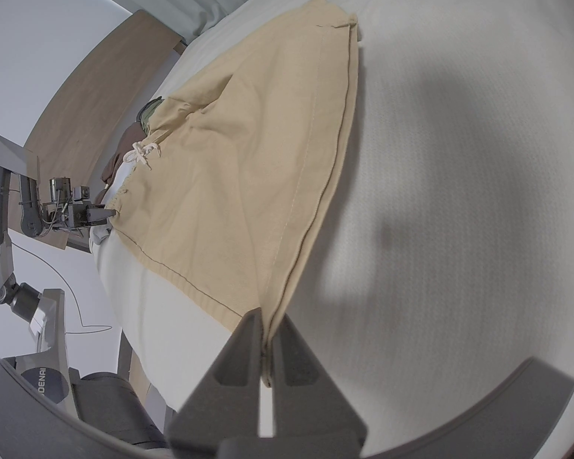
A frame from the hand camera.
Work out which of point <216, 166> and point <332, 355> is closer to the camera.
point <332, 355>
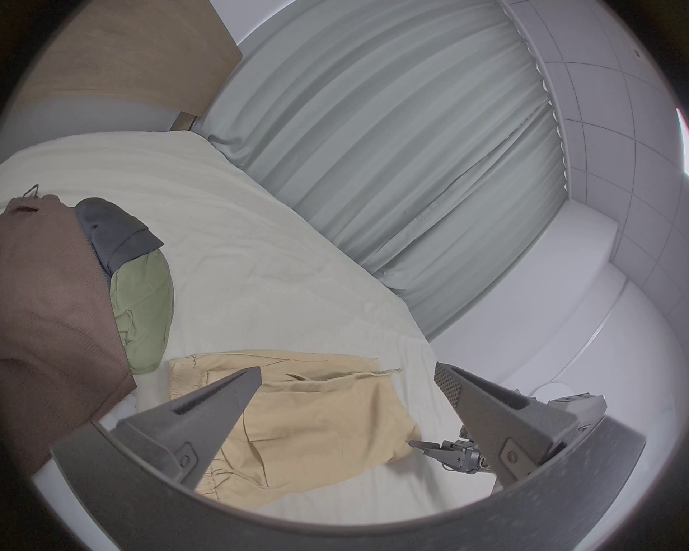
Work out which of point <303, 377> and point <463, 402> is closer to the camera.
point <463, 402>
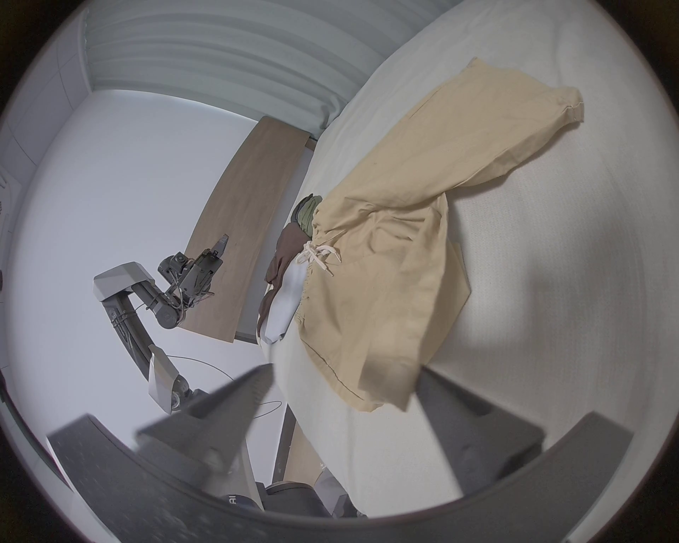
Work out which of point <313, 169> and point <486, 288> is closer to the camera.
point <486, 288>
